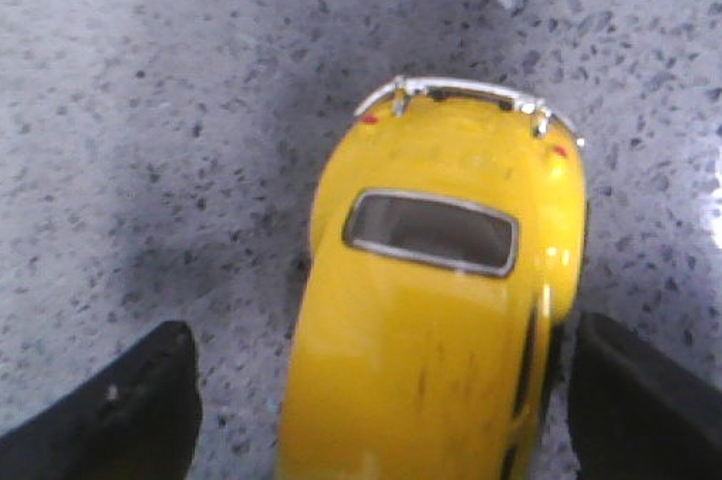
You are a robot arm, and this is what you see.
Prompt: The yellow beetle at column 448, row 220 on the left side of the tool?
Response: no

Prompt: Depth of the yellow beetle from the viewer? A rough figure will do.
Response: About 0.10 meters.

Prompt: Up or down relative to the camera picture to get the arm pointing at the yellow beetle?
Response: Shift up, then it points at the yellow beetle.

